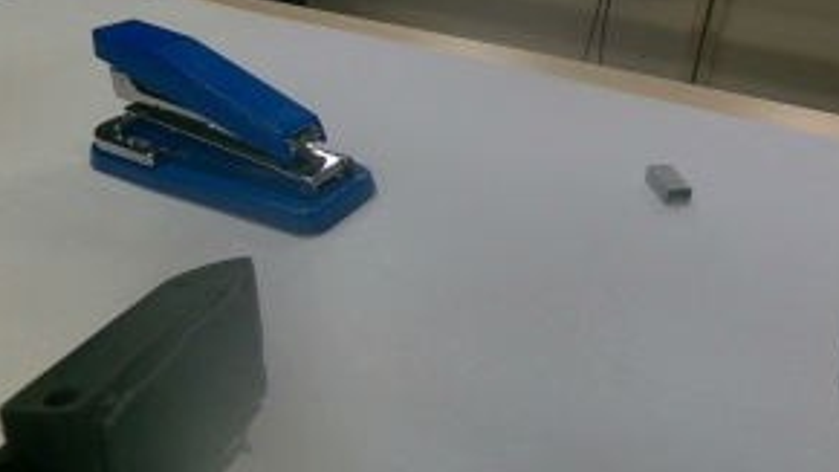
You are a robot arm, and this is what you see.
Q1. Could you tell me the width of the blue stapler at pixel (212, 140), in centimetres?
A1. Roughly 6 centimetres

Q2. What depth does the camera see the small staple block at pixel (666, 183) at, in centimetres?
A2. Roughly 29 centimetres

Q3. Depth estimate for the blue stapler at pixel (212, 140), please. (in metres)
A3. Roughly 0.27 metres

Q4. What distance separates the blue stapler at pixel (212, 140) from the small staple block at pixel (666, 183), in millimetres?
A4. Roughly 204 millimetres

